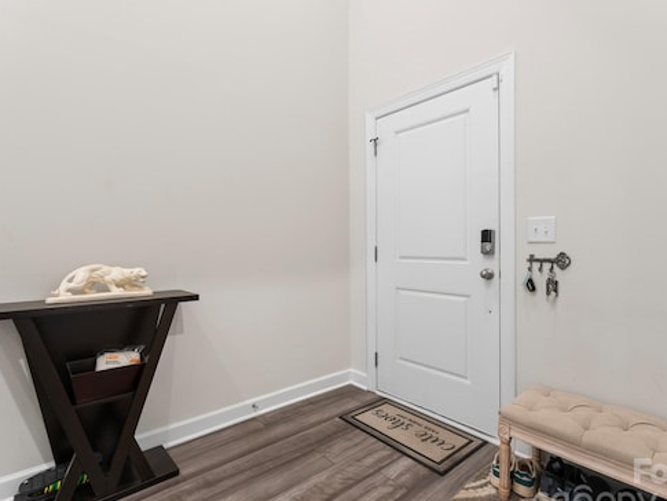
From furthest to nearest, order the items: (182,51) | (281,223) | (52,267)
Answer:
(281,223)
(182,51)
(52,267)

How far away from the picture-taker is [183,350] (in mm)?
2134

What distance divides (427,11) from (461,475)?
8.78 feet

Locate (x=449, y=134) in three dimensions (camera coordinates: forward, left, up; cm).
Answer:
(225, -71, 71)

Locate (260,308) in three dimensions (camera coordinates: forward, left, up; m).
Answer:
(2.45, 0.48, -0.39)

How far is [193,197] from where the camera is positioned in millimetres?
2149

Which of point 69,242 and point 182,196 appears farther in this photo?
point 182,196

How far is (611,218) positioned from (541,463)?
3.90ft

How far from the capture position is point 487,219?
6.78ft

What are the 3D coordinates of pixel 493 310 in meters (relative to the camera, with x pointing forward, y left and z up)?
(2.06, -0.89, -0.33)

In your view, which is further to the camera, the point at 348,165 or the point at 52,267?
the point at 348,165

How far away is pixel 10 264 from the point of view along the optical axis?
164 cm

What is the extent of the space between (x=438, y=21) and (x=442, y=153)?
2.73 feet

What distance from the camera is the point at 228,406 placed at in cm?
231

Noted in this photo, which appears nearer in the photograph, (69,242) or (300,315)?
(69,242)

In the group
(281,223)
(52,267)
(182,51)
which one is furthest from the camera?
(281,223)

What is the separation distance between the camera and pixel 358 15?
285 centimetres

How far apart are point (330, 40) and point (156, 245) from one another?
78.4 inches

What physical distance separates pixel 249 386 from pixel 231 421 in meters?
0.23

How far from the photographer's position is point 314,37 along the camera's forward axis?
2698 millimetres

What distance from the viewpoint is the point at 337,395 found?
8.96 feet

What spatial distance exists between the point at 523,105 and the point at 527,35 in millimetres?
355

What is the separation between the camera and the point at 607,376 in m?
1.67
